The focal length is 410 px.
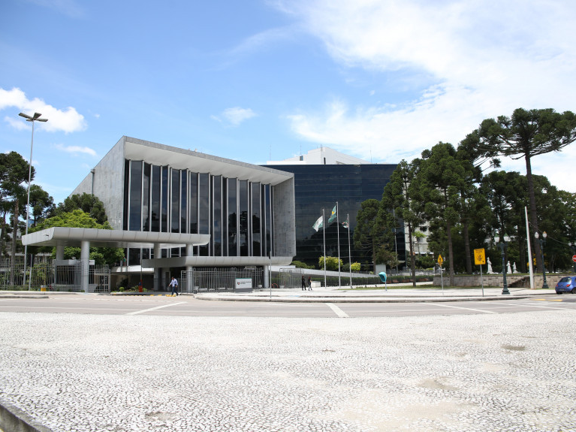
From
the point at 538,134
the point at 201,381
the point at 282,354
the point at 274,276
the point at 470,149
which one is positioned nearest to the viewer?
the point at 201,381

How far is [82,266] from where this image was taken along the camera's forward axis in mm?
35671

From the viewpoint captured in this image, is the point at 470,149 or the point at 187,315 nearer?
the point at 187,315

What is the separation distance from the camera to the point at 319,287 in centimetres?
6042

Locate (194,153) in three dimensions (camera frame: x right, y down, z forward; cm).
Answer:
(-1367, -915, 6085)

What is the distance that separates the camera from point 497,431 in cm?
400

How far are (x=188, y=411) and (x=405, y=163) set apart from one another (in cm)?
5078

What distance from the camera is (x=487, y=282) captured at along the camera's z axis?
45943 millimetres

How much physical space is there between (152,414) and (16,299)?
2644 centimetres

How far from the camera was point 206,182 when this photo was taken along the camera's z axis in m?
68.8

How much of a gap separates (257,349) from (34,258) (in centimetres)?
6599

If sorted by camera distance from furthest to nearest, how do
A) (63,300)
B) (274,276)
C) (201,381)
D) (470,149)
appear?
(274,276)
(470,149)
(63,300)
(201,381)

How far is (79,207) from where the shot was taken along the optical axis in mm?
57567

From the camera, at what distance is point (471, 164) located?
48.7 metres

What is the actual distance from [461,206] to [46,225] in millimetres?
47912

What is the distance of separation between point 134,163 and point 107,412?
195 ft

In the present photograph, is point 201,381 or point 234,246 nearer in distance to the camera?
point 201,381

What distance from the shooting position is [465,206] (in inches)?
1703

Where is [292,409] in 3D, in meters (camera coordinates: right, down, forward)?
(0.05, 2.17, 4.62)

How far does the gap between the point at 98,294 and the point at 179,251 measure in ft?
84.5

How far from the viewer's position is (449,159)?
44.8m

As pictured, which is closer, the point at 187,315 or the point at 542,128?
the point at 187,315

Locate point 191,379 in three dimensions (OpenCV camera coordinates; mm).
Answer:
(-1397, 2352, 5979)
